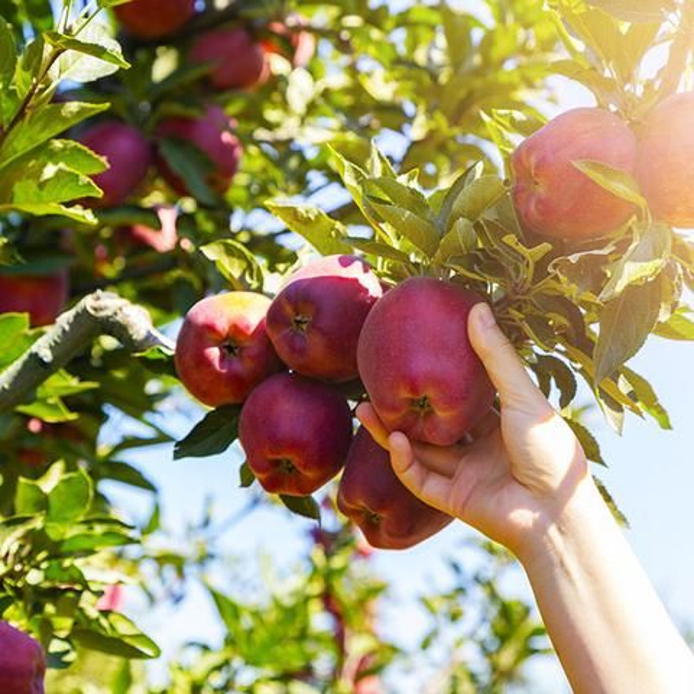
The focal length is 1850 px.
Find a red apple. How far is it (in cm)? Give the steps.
Pixel: (424, 362)
Edge pixels: (408, 279), (440, 444)
Apparent span = sqrt((440 - 408)^2 + (444 - 279)^2) = 168 px
Real span: about 8.4 cm
Distance = focal length * real span / apparent span = 1850 * 8.4 / 168 = 92.5 cm
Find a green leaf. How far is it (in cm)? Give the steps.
Pixel: (626, 326)
Edge pixels: (596, 383), (658, 278)
Apparent span = sqrt((658 - 596)^2 + (383 - 278)^2) = 122 px
Real span: about 6.0 cm
Distance = focal length * real span / apparent span = 1850 * 6.0 / 122 = 91.0 cm
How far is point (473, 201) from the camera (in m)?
0.930
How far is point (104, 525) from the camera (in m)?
1.163
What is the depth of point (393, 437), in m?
0.937
